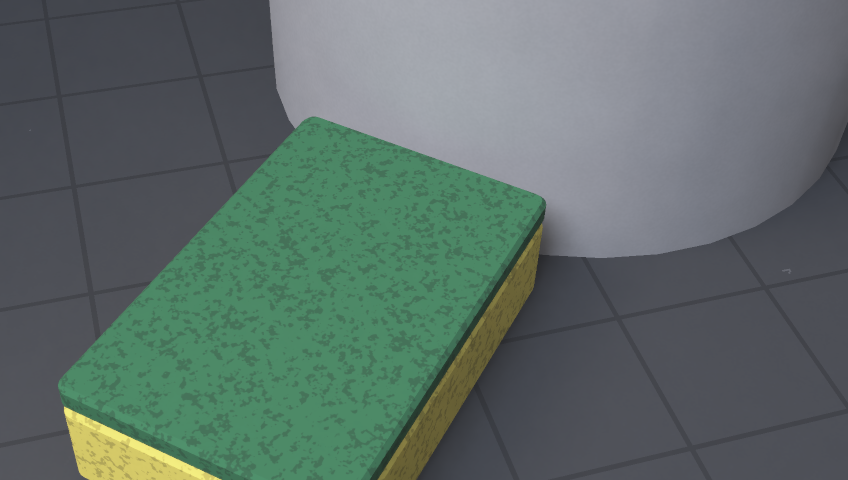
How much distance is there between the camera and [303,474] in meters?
0.218

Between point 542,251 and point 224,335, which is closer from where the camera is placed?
point 224,335

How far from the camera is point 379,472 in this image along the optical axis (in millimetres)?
224

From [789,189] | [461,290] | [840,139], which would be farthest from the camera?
[840,139]

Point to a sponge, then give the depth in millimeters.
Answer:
(311, 321), 245 millimeters

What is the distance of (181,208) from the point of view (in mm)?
309

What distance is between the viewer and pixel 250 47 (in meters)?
0.360

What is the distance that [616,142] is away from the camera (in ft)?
0.908

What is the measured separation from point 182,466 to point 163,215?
9.5 centimetres

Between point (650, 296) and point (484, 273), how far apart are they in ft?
0.185

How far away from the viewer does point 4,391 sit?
0.870ft

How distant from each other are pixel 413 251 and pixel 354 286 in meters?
0.016

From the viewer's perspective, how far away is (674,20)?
0.834ft

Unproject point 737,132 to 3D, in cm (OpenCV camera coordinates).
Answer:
(7.1, -2.4, 28.2)

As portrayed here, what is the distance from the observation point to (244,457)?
8.67 inches

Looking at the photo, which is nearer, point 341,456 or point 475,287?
point 341,456

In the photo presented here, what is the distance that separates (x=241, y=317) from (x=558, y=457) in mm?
72

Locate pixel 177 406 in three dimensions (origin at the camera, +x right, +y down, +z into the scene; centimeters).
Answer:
(-4.5, 3.1, 22.8)
